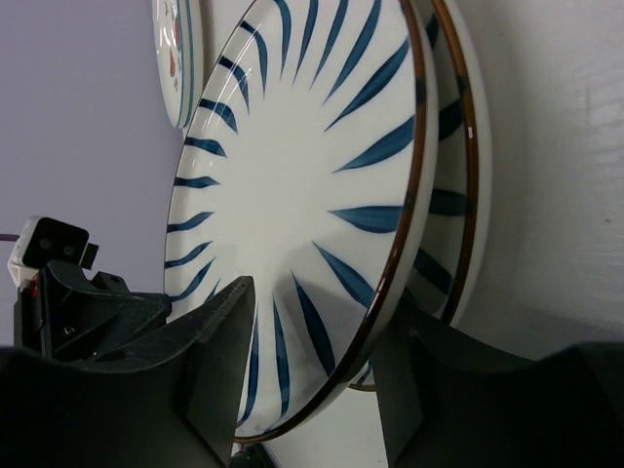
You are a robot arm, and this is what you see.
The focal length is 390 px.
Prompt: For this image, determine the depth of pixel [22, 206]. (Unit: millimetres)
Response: Approx. 560 millimetres

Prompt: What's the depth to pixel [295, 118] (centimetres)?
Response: Approx. 17.3 centimetres

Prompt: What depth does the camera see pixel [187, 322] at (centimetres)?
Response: Approx. 9.6 centimetres

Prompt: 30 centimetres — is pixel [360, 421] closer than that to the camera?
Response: Yep

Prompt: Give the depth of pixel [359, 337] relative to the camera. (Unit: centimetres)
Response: Approx. 10.2 centimetres

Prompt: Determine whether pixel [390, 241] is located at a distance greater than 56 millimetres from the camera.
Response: Yep

